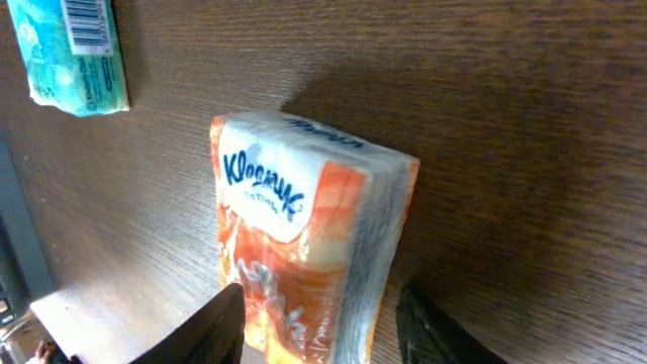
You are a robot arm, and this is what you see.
Quick one: depth of pixel [483, 62]?
Options: 13 cm | 7 cm
-> 7 cm
From the camera's point of view, is pixel [248, 329] or pixel [565, 54] farther away?
Options: pixel [565, 54] | pixel [248, 329]
-> pixel [248, 329]
Say the depth of pixel [500, 314].
Options: 20 cm | 8 cm | 13 cm | 5 cm
-> 8 cm
Q: distance between pixel [500, 314] and pixel [471, 170]?
Options: 4 cm | 8 cm | 2 cm
-> 4 cm
What's the depth to pixel [537, 231]?
Options: 7 cm | 11 cm
-> 7 cm
what is distance between pixel [248, 329] and pixel [573, 115]
Options: 7 cm | 5 cm | 14 cm | 10 cm
-> 10 cm
Checking: how far is pixel [573, 115] from my camera right now?
Options: 6 cm | 4 cm | 9 cm
-> 6 cm
Check whether the distance from the camera to pixel [471, 170] exceeds 10 cm.
Options: Yes | No
-> No
